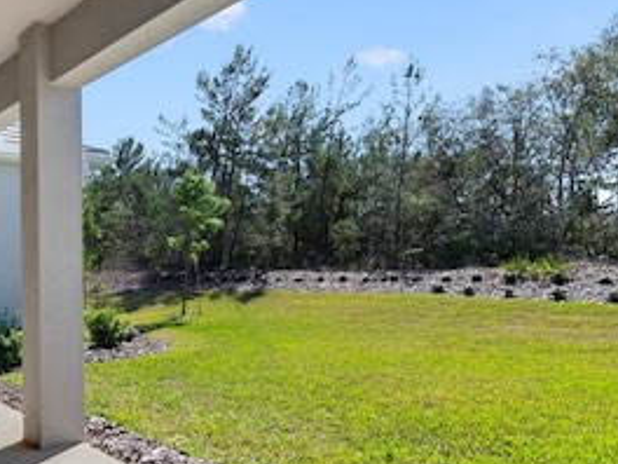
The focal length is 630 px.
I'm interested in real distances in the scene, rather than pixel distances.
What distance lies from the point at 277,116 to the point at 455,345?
669 cm

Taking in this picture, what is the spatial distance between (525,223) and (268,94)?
8.02m

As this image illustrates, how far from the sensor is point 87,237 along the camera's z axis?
37.9 feet

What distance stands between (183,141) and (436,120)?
23.2 feet

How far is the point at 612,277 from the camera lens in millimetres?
5184

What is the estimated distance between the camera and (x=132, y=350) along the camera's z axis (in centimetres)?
857

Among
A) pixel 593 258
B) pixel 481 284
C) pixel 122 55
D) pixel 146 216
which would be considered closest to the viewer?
pixel 122 55

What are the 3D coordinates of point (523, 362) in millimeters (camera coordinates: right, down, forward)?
(1864, 1193, 5938)

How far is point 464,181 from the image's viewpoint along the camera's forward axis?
23.2 feet

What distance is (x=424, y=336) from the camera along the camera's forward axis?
274 inches

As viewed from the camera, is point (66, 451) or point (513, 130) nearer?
point (66, 451)

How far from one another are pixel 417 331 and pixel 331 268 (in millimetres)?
1952

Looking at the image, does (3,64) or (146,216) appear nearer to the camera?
(3,64)

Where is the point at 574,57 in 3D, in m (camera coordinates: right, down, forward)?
(2.22, -1.48, 6.01)

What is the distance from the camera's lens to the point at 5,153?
8283 millimetres

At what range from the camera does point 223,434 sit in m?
4.89

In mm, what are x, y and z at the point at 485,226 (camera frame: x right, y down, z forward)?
(1667, -28, 6541)

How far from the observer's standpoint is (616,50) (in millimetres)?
5358

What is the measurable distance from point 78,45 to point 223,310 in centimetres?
655

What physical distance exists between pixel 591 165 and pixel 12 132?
6992mm

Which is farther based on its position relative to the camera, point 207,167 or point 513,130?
point 207,167

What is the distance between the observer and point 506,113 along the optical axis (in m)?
6.90

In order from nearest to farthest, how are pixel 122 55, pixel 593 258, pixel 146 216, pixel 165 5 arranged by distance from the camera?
pixel 165 5 → pixel 122 55 → pixel 593 258 → pixel 146 216
